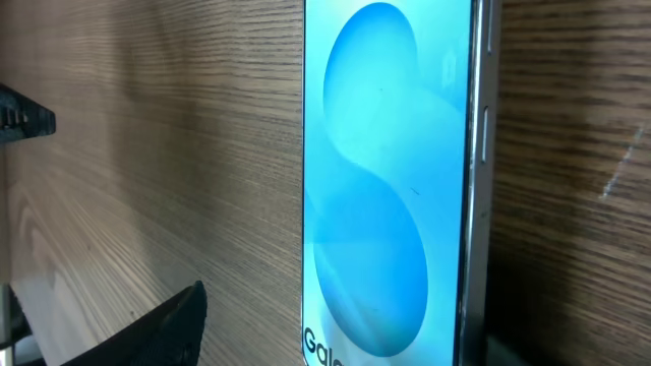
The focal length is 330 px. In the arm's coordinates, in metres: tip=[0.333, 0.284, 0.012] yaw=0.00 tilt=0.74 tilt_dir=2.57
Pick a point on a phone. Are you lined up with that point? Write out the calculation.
Phone: pixel (401, 54)
Going straight down, the gripper lands at: (366, 279)
Error right in the picture ≈ 0.024 m
Error up in the picture ≈ 0.065 m
Picture right, in the arm's axes = (cos(yaw), sin(yaw)) = (cos(0.00), sin(0.00)) = (1.000, 0.000)
Picture up, in the arm's axes = (-sin(yaw), cos(yaw)) = (0.000, 1.000)
Move = error right × picture right + error up × picture up = 0.024 × (1.000, 0.000) + 0.065 × (0.000, 1.000) = (0.024, 0.065) m
Goal = tip + move = (0.333, 0.284) + (0.024, 0.065) = (0.357, 0.349) m
Distance to move = √(0.024² + 0.065²) = 0.069 m
Lined up (within 0.02 m)? 0.069 ≥ 0.02, so no
